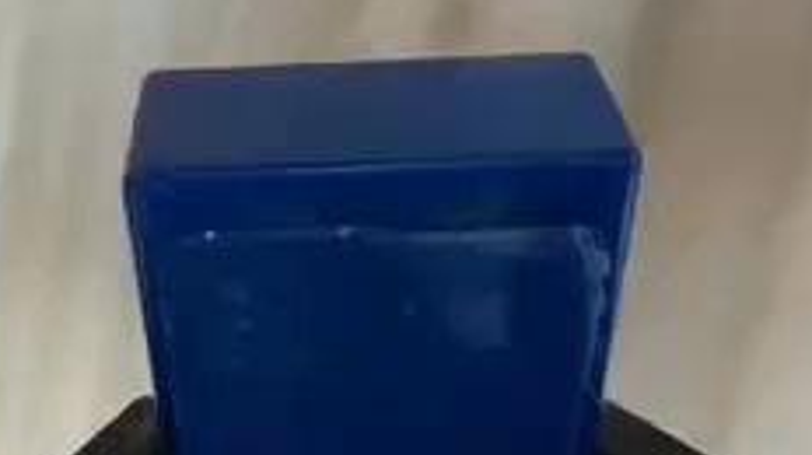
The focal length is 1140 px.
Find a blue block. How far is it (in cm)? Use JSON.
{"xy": [376, 204], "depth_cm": 7.8}
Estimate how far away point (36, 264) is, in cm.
16.0
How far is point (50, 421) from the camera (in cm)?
16.7
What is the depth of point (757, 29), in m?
0.14
